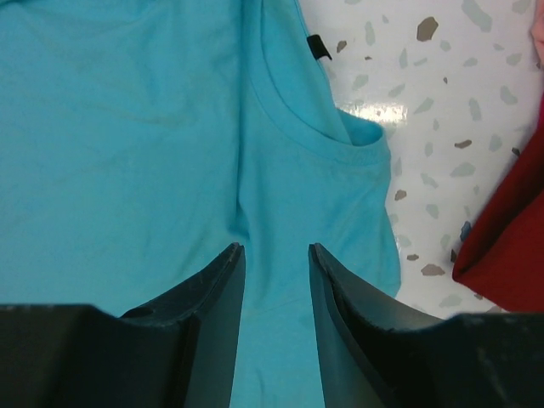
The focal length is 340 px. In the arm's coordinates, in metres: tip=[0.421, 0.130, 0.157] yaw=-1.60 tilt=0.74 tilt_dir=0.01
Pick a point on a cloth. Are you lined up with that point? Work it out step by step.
Cloth: at (174, 129)
Where the gripper would land if lowered straight down: (283, 209)
Offset right in the image ≈ -0.090 m
Offset up in the image ≈ 0.066 m
Image right, in the arm's axes = (cos(yaw), sin(yaw)) = (cos(-1.60), sin(-1.60)) = (-0.029, -1.000)
Image up, in the arm's axes = (-sin(yaw), cos(yaw)) = (1.000, -0.029)
Move = offset right * image right + offset up * image up = -0.090 * (-0.029, -1.000) + 0.066 * (1.000, -0.029) = (0.069, 0.088) m
Goal = tip + move = (0.421, 0.130) + (0.069, 0.088) = (0.490, 0.218) m
Length of the move = sqrt(0.069^2 + 0.088^2) = 0.112 m
Lined up (within 0.02 m)? 0.112 >= 0.02, so no
